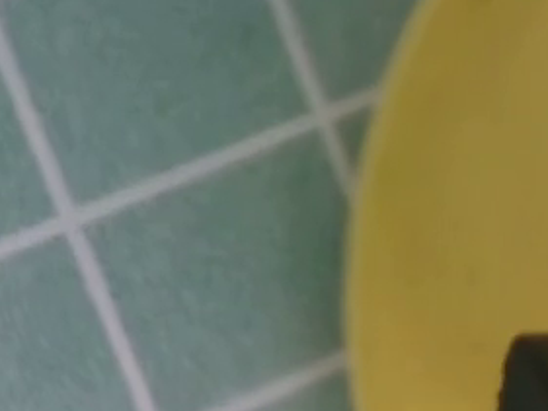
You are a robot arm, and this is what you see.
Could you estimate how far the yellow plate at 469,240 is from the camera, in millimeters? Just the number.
245
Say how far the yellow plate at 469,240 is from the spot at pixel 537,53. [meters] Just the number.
0.041
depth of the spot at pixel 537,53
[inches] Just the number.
9.7
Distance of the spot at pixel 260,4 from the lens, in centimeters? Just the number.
24.0
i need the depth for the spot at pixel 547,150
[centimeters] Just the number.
24.8
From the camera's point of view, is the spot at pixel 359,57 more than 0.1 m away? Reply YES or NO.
YES.
